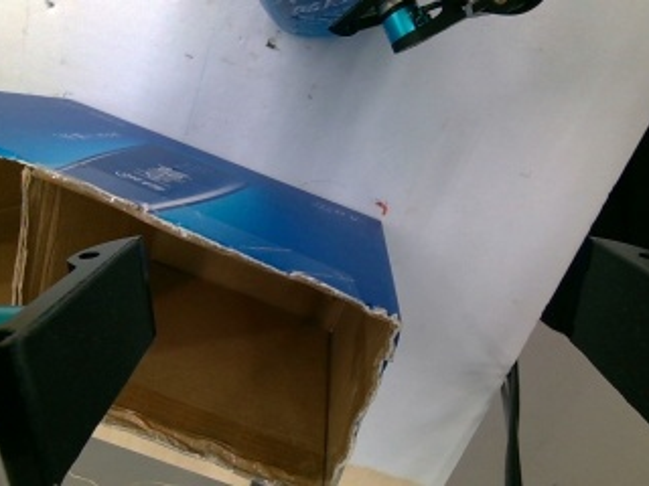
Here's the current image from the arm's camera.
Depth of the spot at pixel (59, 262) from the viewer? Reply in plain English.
The camera is 194 mm from the spot at pixel (59, 262).

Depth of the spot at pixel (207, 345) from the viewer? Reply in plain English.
The camera is 265 mm from the spot at pixel (207, 345).

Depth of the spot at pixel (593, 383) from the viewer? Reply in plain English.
The camera is 948 mm from the spot at pixel (593, 383).

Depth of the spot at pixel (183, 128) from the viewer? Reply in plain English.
The camera is 313 mm from the spot at pixel (183, 128).

